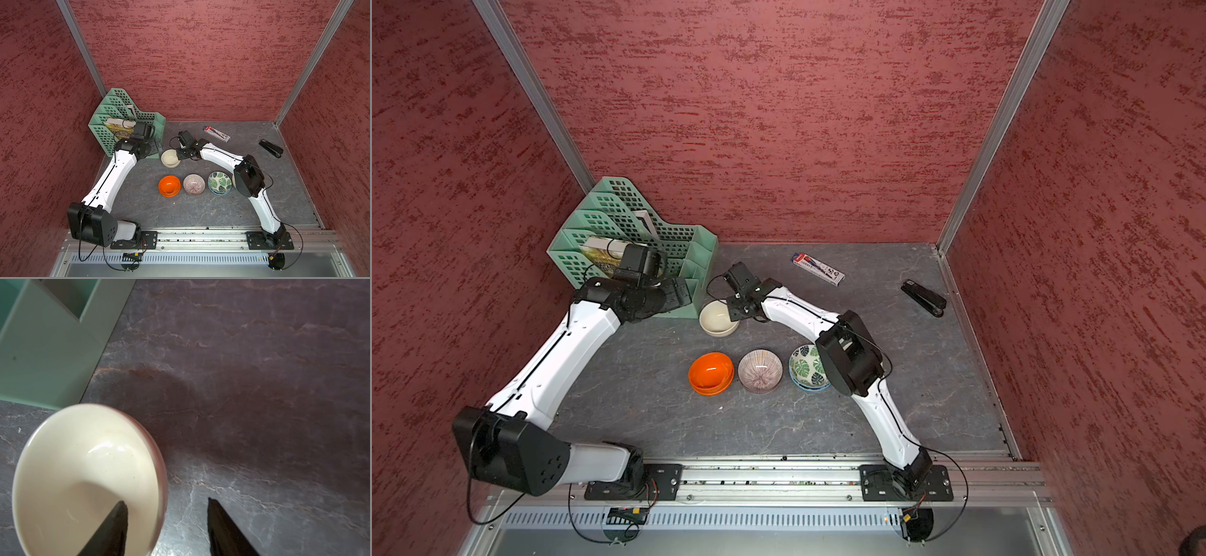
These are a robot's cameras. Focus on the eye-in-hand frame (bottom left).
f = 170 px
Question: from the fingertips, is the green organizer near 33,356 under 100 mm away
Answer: no

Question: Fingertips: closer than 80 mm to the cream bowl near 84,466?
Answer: no

